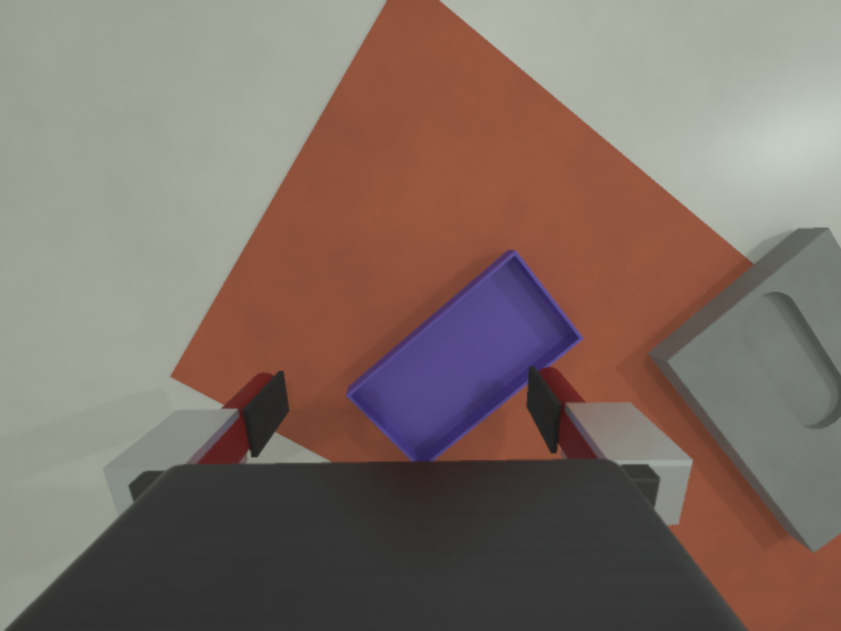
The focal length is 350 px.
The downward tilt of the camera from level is 78°.
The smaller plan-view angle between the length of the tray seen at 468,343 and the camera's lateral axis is 41°.
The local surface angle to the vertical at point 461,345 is 90°.
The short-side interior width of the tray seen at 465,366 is 58 mm.
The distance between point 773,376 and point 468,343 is 180 mm.
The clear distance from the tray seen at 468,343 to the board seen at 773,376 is 49 mm.
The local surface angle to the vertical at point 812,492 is 90°.
